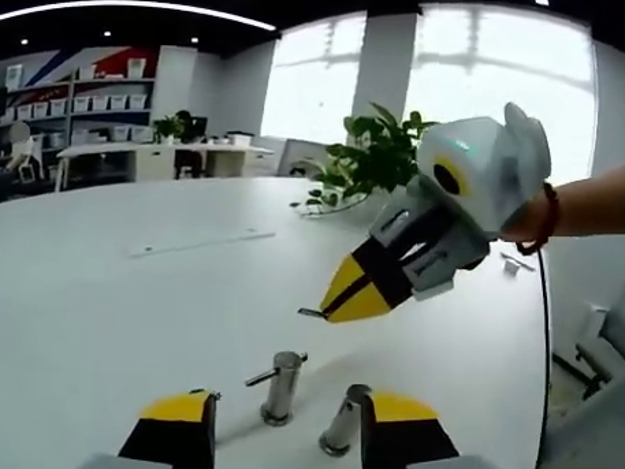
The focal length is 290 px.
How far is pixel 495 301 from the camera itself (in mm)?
517

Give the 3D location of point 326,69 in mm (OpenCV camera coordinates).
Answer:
(235, -2220, 3424)

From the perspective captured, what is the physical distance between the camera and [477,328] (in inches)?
15.65

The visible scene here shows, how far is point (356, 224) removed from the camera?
81.1cm

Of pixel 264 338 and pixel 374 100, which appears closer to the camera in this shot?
pixel 264 338

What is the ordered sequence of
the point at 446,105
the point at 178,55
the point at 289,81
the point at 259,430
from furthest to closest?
the point at 178,55 > the point at 289,81 > the point at 446,105 > the point at 259,430

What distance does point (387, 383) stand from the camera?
0.259 metres

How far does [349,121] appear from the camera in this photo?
2.853 feet

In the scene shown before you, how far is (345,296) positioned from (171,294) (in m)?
0.233

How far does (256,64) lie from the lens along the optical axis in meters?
4.497

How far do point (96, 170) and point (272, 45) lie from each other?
3.414m

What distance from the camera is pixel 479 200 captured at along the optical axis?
0.484ft

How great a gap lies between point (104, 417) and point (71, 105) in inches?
208.58

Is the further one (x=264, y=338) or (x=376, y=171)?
(x=376, y=171)

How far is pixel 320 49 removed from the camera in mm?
3446

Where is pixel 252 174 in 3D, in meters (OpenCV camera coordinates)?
(-0.700, -0.726, 3.348)

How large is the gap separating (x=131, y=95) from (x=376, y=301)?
18.066 feet

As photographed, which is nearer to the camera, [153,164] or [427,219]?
[427,219]

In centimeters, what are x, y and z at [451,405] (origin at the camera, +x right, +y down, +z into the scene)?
(15.2, 17.0, 23.8)

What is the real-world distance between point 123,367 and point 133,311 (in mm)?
91

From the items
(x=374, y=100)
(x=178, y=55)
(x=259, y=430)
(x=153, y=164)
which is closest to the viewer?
(x=259, y=430)

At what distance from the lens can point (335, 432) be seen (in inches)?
6.74

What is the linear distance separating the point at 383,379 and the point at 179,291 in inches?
10.56
